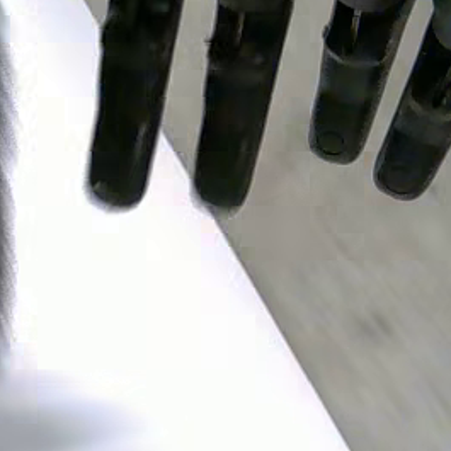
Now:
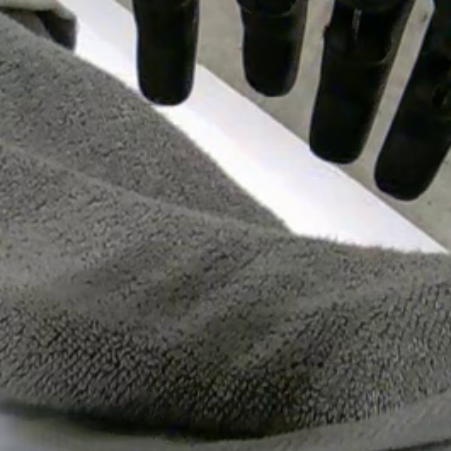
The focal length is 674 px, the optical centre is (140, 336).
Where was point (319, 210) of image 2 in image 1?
[200, 321]
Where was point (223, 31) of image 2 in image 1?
[188, 94]
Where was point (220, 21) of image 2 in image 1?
[189, 82]
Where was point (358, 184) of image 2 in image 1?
[262, 306]
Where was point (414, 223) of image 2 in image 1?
[304, 369]
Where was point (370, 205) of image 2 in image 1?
[264, 333]
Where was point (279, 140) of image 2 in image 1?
[198, 229]
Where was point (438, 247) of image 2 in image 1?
[318, 404]
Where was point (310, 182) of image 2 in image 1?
[207, 287]
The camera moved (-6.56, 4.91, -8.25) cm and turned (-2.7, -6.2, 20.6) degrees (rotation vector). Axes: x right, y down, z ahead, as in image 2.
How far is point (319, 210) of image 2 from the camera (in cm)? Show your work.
Same point in image 1: (200, 321)
Lens distortion: small
With the camera's turn undone = (200, 321) rotated by (2.7, 6.2, -20.6) degrees = (258, 256)
Disparity in x = 258 - 319 = -61 px
Pixels from centre = 258 - 140 = 118 px
Depth = (focal length * move right - pixels from centre * move ahead) / disparity = (674 * (-6.56) - 118 * (-8.25)) / (-61) = (-4421.44 - (-973.5)) / (-61) = -3447.94 / (-61) = 56.5 cm
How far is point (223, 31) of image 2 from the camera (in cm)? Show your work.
Same point in image 1: (188, 94)
Lens distortion: small
With the camera's turn undone = (188, 94) rotated by (2.7, 6.2, -20.6) degrees = (165, 42)
Disparity in x = 165 - 223 = -58 px
Pixels from centre = 165 - 140 = 25 px
Depth = (focal length * move right - pixels from centre * move ahead) / disparity = (674 * (-6.56) - 25 * (-8.25)) / (-58) = (-4421.44 - (-206.25)) / (-58) = -4215.19 / (-58) = 72.7 cm
